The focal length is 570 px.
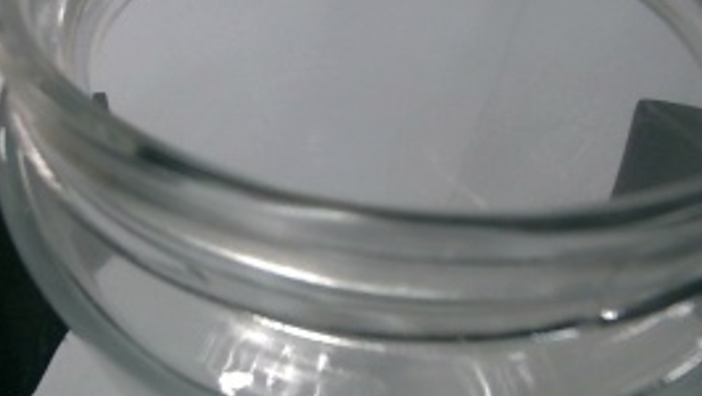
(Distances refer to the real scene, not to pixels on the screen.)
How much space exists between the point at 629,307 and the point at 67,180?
0.235 feet

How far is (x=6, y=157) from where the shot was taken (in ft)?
0.25

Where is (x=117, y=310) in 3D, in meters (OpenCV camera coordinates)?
(-0.030, 0.014, 0.073)

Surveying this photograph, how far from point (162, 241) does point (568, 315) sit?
0.05 metres

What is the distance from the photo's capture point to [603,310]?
0.07 m

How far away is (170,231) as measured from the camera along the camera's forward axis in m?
0.07

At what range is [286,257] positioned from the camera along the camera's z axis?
0.214 feet

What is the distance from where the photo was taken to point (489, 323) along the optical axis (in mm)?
66

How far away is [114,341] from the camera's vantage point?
72 mm

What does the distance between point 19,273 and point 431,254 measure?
54 millimetres

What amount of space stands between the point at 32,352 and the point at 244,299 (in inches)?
1.33

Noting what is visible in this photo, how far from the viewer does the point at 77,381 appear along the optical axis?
199 mm

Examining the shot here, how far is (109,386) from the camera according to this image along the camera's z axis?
0.20 meters

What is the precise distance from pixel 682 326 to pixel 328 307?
4.6 cm

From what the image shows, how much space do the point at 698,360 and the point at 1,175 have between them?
94 millimetres

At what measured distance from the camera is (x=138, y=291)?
2.84 inches

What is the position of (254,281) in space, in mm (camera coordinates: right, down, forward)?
(-11, 10, 66)

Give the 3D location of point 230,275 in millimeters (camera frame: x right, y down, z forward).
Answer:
(-14, 9, 67)
